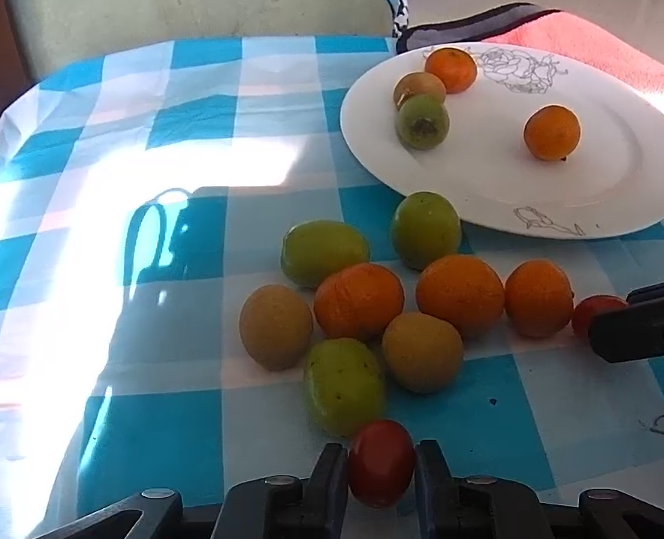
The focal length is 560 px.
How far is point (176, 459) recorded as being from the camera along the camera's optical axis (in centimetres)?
18.4

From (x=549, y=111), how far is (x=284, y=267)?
6.48 inches

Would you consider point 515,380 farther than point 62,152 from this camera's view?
No

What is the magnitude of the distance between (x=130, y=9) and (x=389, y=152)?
0.879ft

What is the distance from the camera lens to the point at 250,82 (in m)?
0.375

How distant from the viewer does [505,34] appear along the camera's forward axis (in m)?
0.378

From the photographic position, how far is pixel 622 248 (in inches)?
9.65

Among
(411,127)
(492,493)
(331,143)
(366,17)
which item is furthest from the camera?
(366,17)

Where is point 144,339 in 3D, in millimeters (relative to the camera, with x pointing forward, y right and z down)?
(220, -77, 27)

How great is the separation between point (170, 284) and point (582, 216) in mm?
191

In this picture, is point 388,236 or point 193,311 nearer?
point 193,311

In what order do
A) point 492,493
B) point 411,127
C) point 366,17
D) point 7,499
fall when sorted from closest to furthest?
point 492,493 → point 7,499 → point 411,127 → point 366,17

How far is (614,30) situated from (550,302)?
144.5cm

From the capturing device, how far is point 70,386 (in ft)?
0.678

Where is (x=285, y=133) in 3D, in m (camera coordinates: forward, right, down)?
(0.325, -0.028, -0.081)

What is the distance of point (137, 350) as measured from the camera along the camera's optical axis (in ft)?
0.711

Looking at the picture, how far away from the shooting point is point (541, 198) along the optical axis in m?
0.263

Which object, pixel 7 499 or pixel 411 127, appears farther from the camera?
pixel 411 127

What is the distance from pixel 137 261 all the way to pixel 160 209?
3.8 cm

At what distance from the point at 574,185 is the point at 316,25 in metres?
0.255

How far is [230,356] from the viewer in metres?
0.213

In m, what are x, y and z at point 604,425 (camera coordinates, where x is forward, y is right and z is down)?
(0.183, 0.099, 0.056)

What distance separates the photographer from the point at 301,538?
0.312 feet
